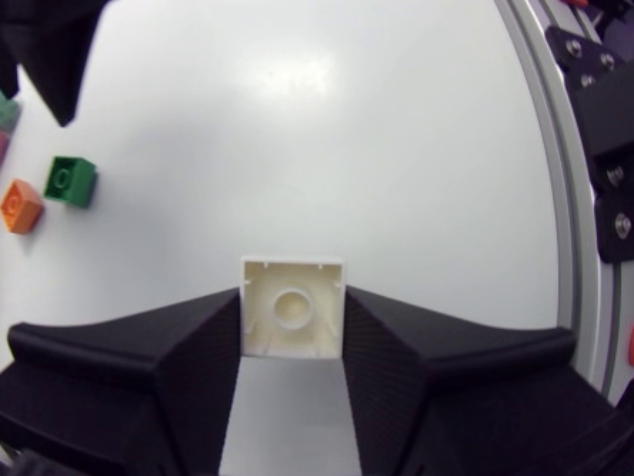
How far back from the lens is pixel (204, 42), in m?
About 0.197 m

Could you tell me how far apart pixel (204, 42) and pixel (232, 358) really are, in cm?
About 21.8 cm

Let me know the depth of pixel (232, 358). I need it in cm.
About 8.6 cm

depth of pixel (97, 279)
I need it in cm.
About 17.6 cm

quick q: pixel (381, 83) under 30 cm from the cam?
Yes

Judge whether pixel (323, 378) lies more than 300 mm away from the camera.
No

